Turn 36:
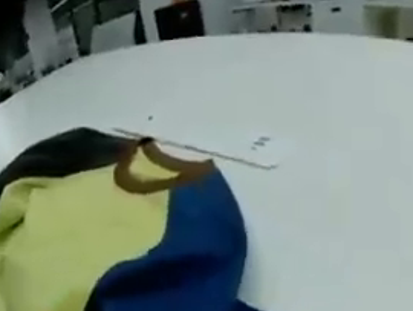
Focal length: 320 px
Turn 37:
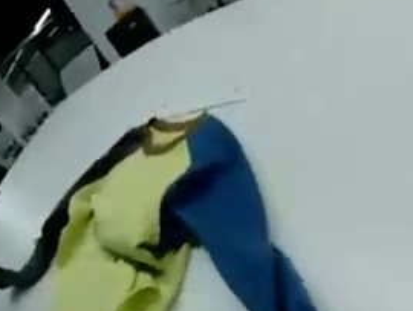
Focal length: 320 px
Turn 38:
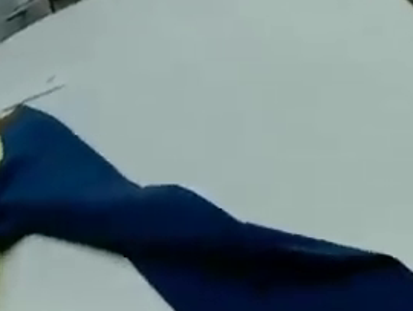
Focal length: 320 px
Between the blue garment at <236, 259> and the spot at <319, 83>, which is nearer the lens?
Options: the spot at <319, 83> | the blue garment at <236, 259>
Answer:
the blue garment at <236, 259>
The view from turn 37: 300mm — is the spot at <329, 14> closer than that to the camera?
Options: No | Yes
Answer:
No
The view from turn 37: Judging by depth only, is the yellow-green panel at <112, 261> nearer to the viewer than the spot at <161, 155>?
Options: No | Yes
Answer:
Yes
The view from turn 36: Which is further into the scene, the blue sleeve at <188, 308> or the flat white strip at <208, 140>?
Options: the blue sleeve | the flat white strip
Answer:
the flat white strip
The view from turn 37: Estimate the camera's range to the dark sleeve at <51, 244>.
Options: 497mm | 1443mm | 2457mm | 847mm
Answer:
497mm
